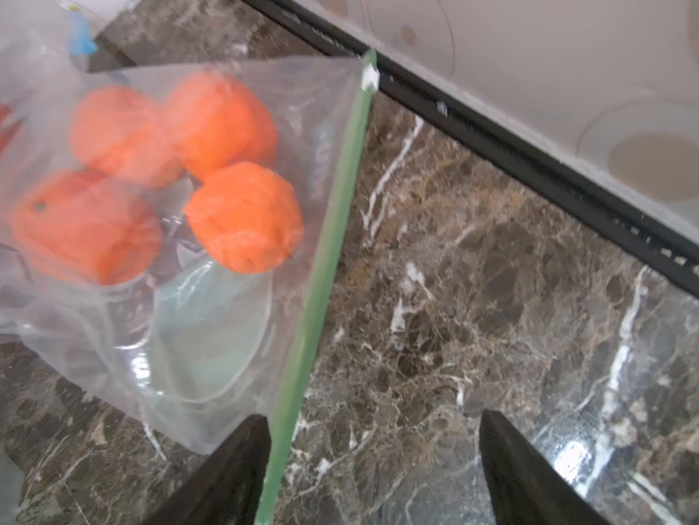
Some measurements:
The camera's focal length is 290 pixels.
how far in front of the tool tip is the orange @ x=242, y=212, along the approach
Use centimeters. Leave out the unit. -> 10.5
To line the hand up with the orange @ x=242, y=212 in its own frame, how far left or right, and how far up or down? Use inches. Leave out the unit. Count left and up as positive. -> (3.1, 1.3)
